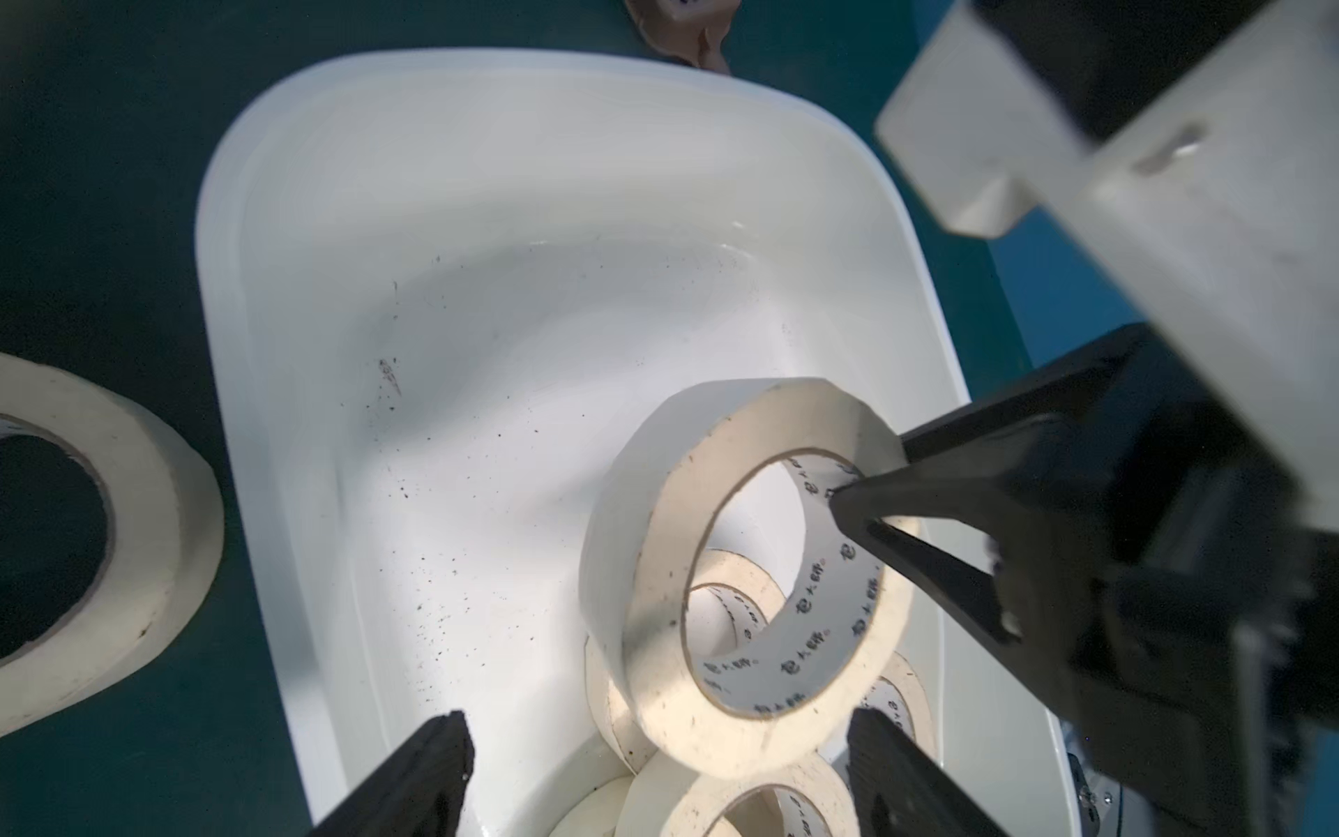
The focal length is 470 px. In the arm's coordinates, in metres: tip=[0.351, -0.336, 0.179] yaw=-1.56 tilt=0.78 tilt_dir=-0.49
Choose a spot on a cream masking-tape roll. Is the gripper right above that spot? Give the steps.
Cream masking-tape roll: pixel (141, 600)
Spot straight below the gripper: (621, 667)
Offset right in the image ≈ -0.131 m
Offset up in the image ≈ 0.012 m
Image right, in the arm's axes = (cos(yaw), sin(yaw)) = (cos(-1.56), sin(-1.56)) = (0.011, -1.000)
Image up, in the arm's axes = (-sin(yaw), cos(yaw)) = (1.000, 0.011)
Move = offset right · image right + offset up · image up = -0.131 · (0.011, -1.000) + 0.012 · (1.000, 0.011) = (0.011, 0.131) m
New position = tip + move = (0.351, -0.336) + (0.011, 0.131) = (0.362, -0.205) m
Distance to move = √(0.011² + 0.131²) = 0.131 m
Lined up (within 0.02 m)? 0.131 ≥ 0.02, so no
